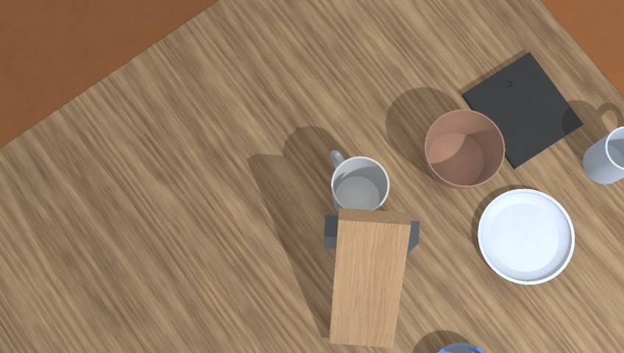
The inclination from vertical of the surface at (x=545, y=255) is 90 deg.
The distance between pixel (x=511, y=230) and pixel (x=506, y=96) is 21.8 cm.
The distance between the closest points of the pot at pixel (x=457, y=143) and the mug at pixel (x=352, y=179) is 6.8 cm.
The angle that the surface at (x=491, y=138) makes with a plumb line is 9 deg.
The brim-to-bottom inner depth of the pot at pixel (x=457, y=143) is 8.0 cm.
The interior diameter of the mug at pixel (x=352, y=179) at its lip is 7.9 cm.
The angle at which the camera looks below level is 78 deg.
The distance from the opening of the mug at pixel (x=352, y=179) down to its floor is 10.9 cm.
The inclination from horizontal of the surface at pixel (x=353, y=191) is 0 deg.
